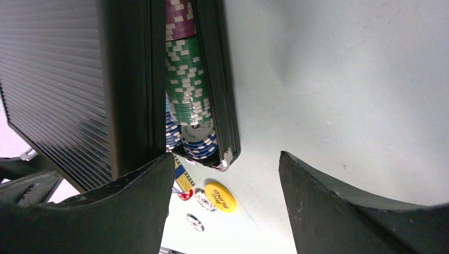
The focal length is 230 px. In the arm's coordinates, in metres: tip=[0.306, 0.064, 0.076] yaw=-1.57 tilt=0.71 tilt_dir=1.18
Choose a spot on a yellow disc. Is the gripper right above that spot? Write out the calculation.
Yellow disc: at (220, 197)
Spot straight below the gripper: (271, 114)
Error right in the picture ≈ -0.057 m
Error up in the picture ≈ -0.155 m
Picture right, in the arm's axes = (cos(yaw), sin(yaw)) = (cos(-1.57), sin(-1.57)) = (0.001, -1.000)
Picture up, in the arm's axes = (-sin(yaw), cos(yaw)) = (1.000, 0.001)
Move = error right × picture right + error up × picture up = -0.057 × (0.001, -1.000) + (-0.155) × (1.000, 0.001) = (-0.155, 0.057) m
Target = tip + move = (0.306, 0.064) + (-0.155, 0.057) = (0.151, 0.121) m
Distance to move = √((-0.155)² + 0.057²) = 0.165 m
Lined up (within 0.02 m)? 0.165 ≥ 0.02, so no
